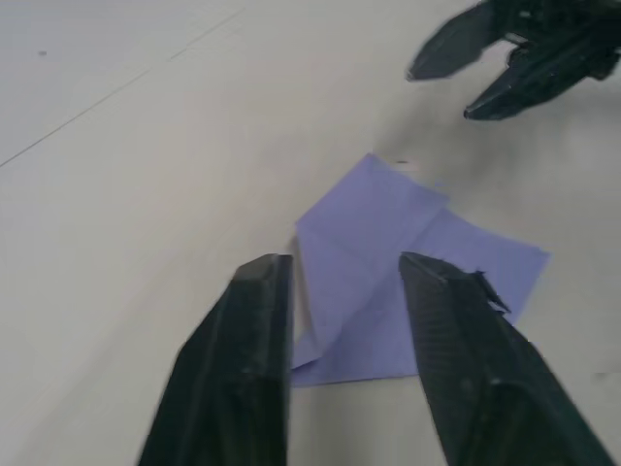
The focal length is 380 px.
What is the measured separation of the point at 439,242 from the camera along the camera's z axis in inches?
7.97

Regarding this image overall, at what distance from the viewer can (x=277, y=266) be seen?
0.081 m

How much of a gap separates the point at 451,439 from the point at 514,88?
15.6cm

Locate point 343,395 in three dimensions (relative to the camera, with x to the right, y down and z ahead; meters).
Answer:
(0.012, 0.063, 0.148)

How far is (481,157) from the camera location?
23.7 centimetres

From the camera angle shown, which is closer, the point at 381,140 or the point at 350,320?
the point at 350,320

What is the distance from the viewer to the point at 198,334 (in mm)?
66

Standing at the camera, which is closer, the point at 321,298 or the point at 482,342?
the point at 482,342

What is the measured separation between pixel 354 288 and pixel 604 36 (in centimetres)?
15.8

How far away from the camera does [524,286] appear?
7.44 inches

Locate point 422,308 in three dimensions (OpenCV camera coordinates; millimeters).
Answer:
(24, 16, 82)

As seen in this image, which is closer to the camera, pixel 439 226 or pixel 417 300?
pixel 417 300

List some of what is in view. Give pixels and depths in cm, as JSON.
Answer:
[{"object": "paper", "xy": [373, 208], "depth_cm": 21.2}]

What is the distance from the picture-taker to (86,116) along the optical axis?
268 mm

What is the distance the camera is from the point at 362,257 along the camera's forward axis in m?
0.189

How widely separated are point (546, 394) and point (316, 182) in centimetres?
18.1

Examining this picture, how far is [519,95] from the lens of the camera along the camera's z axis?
17.0 cm

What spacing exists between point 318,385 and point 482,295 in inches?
3.90
